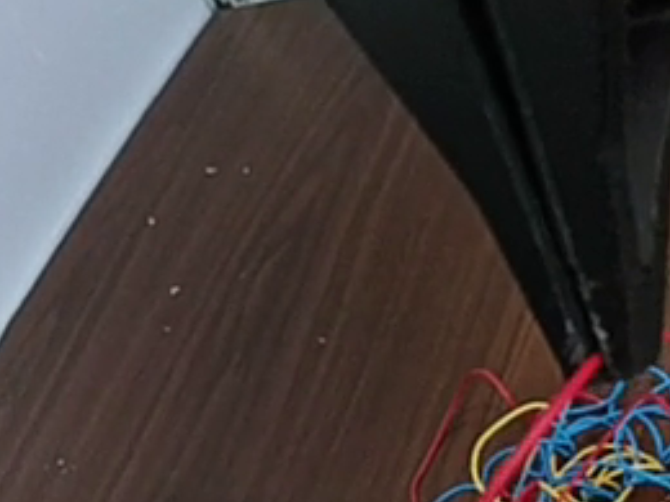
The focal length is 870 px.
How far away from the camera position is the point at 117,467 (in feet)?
1.612

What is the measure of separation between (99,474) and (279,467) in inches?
5.00

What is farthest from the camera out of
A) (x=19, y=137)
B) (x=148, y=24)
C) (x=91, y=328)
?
(x=148, y=24)

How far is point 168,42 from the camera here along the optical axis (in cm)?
81.9

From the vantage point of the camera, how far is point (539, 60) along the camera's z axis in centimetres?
10.4

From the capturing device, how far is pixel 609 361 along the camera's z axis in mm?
119

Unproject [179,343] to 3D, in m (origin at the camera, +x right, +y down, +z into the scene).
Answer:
(-0.097, 0.059, 0.536)

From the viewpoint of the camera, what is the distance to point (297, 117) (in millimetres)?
634

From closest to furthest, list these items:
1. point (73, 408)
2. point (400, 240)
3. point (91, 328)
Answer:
point (400, 240)
point (73, 408)
point (91, 328)

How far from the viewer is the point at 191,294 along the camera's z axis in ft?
1.842

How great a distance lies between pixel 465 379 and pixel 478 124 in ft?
1.045

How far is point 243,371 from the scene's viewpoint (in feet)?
1.620

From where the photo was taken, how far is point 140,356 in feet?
1.782

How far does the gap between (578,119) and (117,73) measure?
2.359 feet

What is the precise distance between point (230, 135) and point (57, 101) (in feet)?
0.566

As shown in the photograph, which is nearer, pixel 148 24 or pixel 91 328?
pixel 91 328

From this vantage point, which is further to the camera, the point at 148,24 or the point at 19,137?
the point at 148,24

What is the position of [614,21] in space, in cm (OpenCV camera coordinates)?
(3.5, -2.9, 10.3)

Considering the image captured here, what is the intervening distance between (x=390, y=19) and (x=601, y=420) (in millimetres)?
284

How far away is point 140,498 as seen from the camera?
1.532ft

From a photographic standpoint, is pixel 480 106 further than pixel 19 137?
No

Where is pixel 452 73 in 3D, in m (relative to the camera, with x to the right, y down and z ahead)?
(0.016, -0.024, 0.113)

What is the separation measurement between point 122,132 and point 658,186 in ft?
2.311
